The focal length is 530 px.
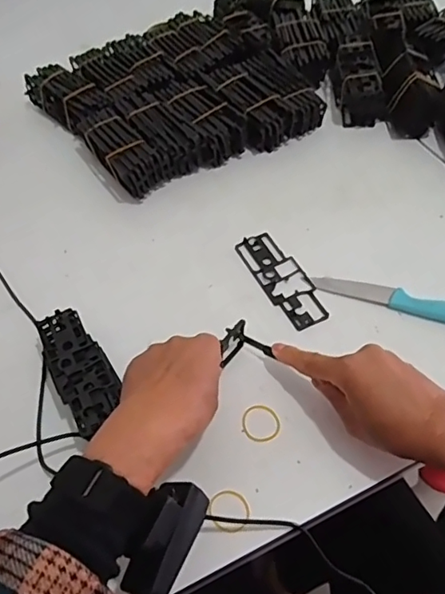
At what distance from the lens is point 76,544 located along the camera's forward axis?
278 millimetres

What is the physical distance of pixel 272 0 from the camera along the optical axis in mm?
774

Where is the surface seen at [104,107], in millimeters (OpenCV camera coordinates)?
(-144, -229, 654)

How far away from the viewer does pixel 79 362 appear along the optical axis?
44.8 centimetres

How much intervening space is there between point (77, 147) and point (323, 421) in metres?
0.460

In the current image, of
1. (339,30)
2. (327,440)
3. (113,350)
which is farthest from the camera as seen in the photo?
(339,30)

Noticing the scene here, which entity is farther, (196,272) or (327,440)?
(196,272)

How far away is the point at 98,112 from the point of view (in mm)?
649

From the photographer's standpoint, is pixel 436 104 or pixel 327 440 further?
pixel 436 104

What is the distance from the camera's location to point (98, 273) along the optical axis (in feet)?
1.795

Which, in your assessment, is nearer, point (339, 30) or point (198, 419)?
point (198, 419)

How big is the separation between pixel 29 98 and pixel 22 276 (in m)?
0.314

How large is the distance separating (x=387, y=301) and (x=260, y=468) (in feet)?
0.656

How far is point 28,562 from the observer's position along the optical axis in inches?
10.33

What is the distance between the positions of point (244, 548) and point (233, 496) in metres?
0.040

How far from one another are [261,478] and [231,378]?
9.2cm

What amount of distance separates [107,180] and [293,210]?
8.81 inches

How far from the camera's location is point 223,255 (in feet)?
1.836

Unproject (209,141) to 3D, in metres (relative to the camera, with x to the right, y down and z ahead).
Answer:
(-0.015, -0.174, 0.607)

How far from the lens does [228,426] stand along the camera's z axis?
1.455 feet

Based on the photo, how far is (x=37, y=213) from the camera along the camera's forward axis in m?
0.614

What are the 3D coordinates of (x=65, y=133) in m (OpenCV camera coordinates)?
(-0.203, -0.210, 0.693)

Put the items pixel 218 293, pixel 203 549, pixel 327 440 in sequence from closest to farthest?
pixel 203 549, pixel 327 440, pixel 218 293
